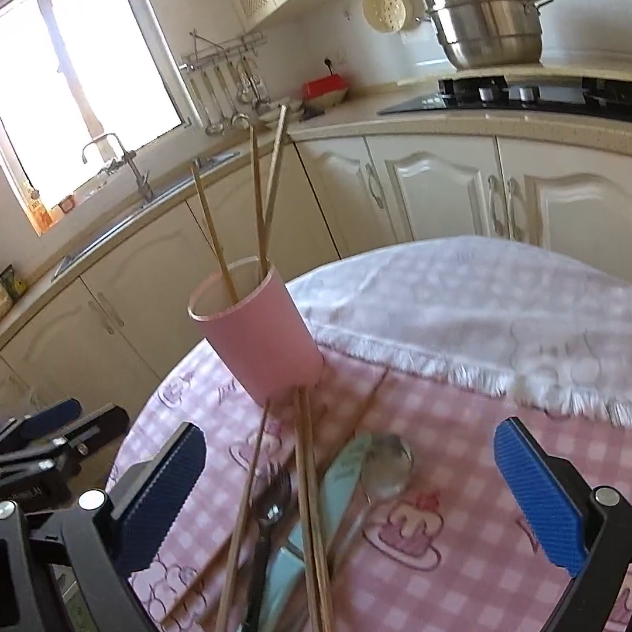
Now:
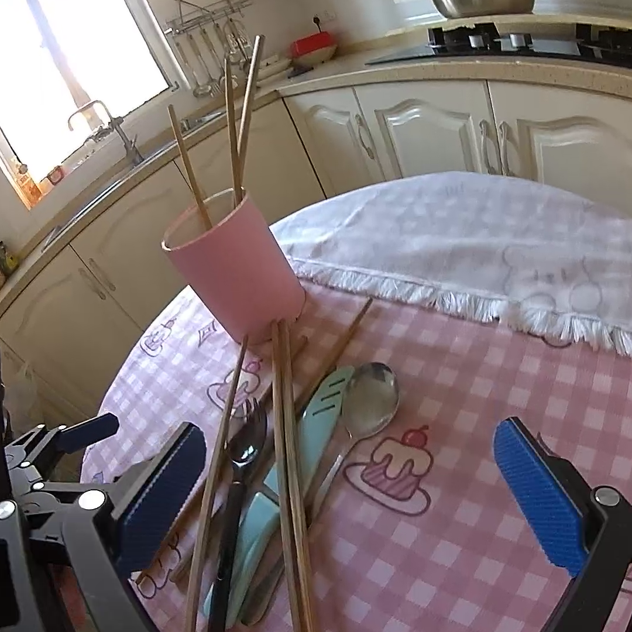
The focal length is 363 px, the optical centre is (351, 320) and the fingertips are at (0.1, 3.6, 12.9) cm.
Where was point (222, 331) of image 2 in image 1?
[243, 392]
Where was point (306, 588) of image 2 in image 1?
[328, 628]
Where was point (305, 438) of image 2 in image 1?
[327, 500]
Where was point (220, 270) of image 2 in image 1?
[246, 339]
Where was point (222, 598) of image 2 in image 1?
out of view
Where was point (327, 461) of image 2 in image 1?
[347, 521]
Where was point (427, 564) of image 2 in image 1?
[437, 611]
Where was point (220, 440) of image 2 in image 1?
[245, 497]
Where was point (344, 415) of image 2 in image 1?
[363, 481]
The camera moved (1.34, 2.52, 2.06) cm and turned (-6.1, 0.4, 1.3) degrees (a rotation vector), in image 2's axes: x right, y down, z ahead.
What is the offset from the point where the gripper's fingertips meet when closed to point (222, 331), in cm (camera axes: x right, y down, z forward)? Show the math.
In image 1: (243, 392)
Lens distortion: too large to triangulate
Depth ≈ 32.9 cm
Right of the camera ≈ -12.2 cm
Down from the camera ≈ 1.0 cm
From the fingertips = (right, down, depth) − fingertips = (-12.2, 1.0, 32.9) − (0.1, 3.6, 12.9) = (-12.3, -2.6, 20.0) cm
If I closed now, would that point be between the fingertips? no
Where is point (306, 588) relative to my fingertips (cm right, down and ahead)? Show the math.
In image 1: (328, 628)
Lens distortion: too large to triangulate
Depth ≈ 14.8 cm
Right of the camera ≈ -2.3 cm
Down from the camera ≈ 13.8 cm
From the fingertips = (right, down, depth) − fingertips = (-2.3, 13.8, 14.8) − (0.1, 3.6, 12.9) = (-2.4, 10.2, 1.9) cm
If I closed now, would that point be between the fingertips? no
